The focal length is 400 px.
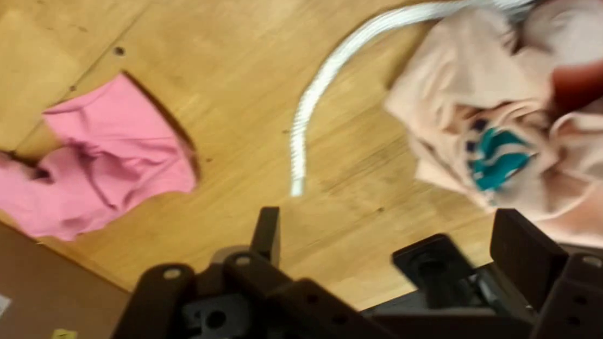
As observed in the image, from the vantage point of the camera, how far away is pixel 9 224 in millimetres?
529

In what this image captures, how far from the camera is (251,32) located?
0.34m

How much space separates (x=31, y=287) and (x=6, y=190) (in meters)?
0.13

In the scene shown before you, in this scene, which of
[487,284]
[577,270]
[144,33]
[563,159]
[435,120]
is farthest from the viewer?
[487,284]

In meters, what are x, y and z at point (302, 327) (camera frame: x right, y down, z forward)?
(0.000, 0.033, 0.084)

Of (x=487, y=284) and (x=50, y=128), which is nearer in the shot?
(x=50, y=128)

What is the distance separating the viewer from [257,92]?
37.2cm

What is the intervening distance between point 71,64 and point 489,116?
365 millimetres

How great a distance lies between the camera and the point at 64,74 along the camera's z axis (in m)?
0.38

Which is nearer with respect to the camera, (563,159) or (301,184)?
(563,159)

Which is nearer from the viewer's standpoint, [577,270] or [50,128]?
[577,270]

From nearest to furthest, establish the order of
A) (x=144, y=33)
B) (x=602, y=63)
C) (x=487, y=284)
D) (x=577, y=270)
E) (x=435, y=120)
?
(x=577, y=270), (x=602, y=63), (x=435, y=120), (x=144, y=33), (x=487, y=284)

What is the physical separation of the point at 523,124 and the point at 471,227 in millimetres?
192

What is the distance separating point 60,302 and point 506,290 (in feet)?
5.07

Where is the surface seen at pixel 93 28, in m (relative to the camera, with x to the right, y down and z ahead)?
(-0.180, -0.122, 0.350)

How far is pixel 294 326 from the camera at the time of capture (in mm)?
87

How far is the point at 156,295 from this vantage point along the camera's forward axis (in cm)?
10.0

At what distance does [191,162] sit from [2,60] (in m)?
0.19

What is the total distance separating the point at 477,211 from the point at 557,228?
0.13 meters

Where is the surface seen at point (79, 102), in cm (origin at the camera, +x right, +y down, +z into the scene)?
(-21.7, -6.5, 39.7)

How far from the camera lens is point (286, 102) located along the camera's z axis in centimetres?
37.5

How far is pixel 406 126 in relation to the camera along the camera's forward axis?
1.236 ft

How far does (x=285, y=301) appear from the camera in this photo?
3.53 inches
